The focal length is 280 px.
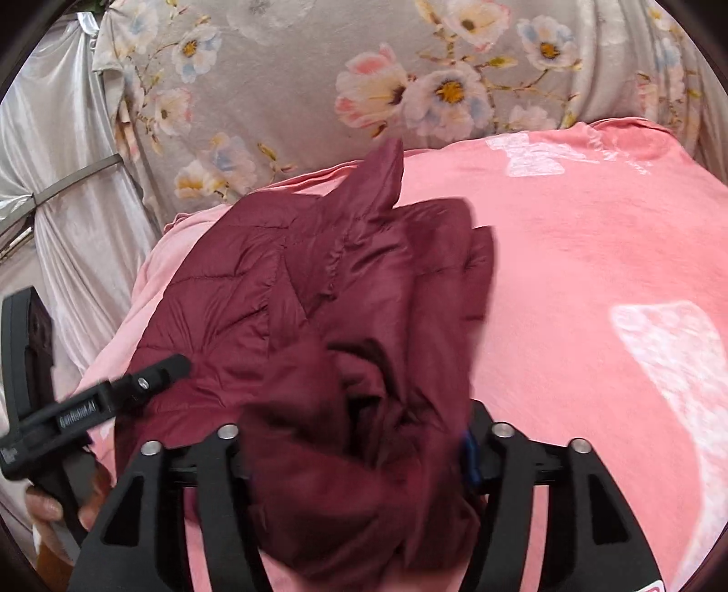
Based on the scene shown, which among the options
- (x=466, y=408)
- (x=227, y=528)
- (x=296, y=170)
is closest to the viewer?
(x=227, y=528)

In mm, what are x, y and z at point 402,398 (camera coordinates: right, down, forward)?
(14, 35, 104)

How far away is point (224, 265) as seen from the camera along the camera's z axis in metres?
0.19

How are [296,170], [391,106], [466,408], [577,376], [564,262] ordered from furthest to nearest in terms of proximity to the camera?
1. [296,170]
2. [391,106]
3. [564,262]
4. [577,376]
5. [466,408]

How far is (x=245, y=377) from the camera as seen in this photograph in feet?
0.47

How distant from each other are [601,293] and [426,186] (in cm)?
34.8

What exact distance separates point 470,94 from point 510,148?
16.2cm

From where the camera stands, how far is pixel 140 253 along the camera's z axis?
623 millimetres

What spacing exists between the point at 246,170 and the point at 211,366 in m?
0.69

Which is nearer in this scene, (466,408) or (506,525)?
(506,525)

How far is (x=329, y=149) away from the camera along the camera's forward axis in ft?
1.99

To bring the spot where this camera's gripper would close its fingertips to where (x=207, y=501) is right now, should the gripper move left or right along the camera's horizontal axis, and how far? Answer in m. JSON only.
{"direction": "left", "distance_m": 0.039}

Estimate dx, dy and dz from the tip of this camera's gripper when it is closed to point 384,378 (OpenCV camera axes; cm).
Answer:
(0.6, -0.8, -1.9)

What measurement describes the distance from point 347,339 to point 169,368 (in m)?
0.12

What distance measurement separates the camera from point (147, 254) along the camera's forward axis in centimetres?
64.9

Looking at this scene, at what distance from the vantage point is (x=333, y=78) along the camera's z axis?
45.3 cm

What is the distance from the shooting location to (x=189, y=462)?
6.5 centimetres

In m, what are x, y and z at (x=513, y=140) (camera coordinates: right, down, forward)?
(0.331, -0.374, 0.493)

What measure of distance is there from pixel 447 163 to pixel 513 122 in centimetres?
26.1

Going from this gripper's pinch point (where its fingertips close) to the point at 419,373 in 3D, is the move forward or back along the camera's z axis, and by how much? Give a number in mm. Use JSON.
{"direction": "back", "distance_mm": 23}

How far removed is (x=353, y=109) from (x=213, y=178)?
1.470ft

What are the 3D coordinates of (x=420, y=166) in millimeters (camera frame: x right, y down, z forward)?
(109, -280, 515)

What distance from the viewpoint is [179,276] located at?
0.20 metres

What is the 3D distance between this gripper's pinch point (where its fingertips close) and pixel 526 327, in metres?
0.12

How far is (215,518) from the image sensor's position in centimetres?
4.3

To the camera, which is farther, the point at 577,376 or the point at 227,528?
the point at 577,376

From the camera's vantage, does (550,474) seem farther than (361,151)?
No
